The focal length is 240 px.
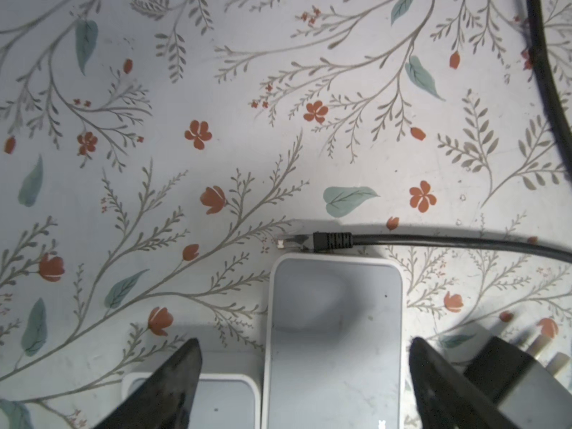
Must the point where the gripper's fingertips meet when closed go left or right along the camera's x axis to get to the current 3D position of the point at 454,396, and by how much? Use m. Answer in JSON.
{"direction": "right", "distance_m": 0.041}

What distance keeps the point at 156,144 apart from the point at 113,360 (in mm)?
124

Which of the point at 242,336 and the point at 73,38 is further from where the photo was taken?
the point at 73,38

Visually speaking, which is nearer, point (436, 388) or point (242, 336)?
point (436, 388)

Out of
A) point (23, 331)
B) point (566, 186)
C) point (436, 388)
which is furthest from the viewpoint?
point (23, 331)

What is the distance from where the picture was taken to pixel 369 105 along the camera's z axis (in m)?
0.146

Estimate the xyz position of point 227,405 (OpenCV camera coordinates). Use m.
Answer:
(-0.029, 0.090, 0.124)

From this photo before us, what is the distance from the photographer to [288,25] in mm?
154

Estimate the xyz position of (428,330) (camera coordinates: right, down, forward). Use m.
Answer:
(0.084, 0.063, 0.135)

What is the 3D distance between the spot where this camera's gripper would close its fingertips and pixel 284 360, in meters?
0.035

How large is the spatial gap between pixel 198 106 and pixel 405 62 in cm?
13.3

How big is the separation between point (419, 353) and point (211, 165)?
0.455 feet

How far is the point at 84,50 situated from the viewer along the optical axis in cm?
16.6

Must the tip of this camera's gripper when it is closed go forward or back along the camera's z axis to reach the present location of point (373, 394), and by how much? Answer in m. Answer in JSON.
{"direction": "forward", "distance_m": 0.024}

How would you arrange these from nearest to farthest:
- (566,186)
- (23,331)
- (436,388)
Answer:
1. (436,388)
2. (566,186)
3. (23,331)

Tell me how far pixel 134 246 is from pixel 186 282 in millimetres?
38

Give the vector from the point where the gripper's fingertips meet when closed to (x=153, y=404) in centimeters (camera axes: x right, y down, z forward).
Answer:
(-4.3, -0.2, -2.5)

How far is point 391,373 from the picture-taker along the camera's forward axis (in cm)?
11.7

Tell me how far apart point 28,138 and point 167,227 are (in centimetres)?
10.5

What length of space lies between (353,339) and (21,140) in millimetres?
229

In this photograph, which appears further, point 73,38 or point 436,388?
point 73,38

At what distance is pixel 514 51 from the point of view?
14.0 cm

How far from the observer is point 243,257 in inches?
5.82

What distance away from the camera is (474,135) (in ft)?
0.456

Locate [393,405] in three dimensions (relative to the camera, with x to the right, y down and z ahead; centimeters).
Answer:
(5.4, 9.0, 11.6)

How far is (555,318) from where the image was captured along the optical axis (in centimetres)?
12.8

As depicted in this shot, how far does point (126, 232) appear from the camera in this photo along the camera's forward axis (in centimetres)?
15.5
